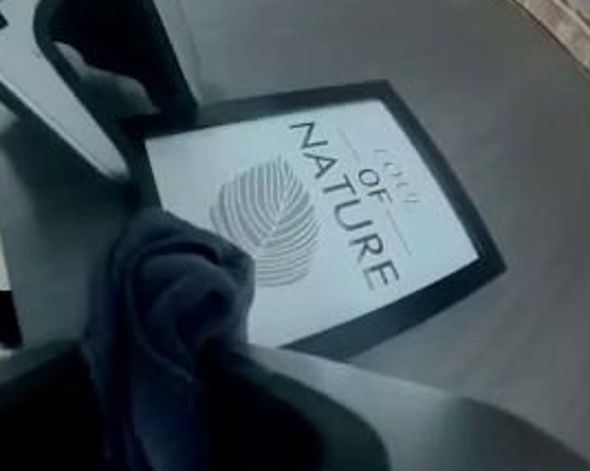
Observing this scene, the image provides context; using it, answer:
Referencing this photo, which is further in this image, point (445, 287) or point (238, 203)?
point (445, 287)

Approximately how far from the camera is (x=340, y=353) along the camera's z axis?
171mm

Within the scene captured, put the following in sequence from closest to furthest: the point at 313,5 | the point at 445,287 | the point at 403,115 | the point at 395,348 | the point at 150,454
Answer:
the point at 150,454 → the point at 395,348 → the point at 445,287 → the point at 403,115 → the point at 313,5

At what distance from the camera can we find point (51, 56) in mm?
93

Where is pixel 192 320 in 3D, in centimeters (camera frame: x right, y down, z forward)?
(-2.8, 2.6, 9.5)

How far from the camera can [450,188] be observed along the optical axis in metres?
0.24

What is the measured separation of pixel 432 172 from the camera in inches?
9.56

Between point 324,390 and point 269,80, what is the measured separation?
0.21 m

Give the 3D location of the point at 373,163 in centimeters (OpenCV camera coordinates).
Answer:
(5.2, -4.5, 22.6)

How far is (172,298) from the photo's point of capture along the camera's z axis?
0.311 ft

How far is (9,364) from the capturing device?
2.46 inches

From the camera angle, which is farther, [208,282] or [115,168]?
[115,168]

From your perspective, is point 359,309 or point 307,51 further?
point 307,51

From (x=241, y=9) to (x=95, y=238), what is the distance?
244mm

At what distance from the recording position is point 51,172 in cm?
15.0

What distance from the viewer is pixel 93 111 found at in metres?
0.11

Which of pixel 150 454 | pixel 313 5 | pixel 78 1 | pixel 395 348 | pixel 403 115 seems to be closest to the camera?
pixel 150 454

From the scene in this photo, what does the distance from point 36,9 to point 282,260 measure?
164 mm

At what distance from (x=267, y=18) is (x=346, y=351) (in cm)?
26.6

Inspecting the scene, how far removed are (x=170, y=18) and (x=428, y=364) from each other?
22.6 centimetres

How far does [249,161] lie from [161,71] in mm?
73

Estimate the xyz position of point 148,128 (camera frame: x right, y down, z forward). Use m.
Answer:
(-0.084, -0.063, 0.178)

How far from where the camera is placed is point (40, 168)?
0.15 m
